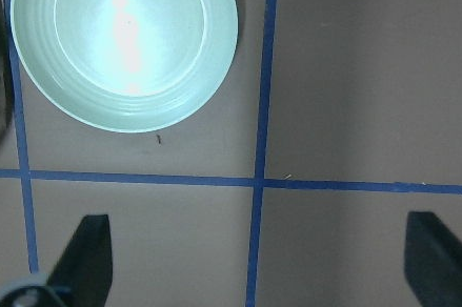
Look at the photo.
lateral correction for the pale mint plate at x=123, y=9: left by 10.7 cm
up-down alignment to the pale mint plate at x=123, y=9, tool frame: up by 6.2 cm
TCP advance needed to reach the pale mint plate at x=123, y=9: 30.0 cm
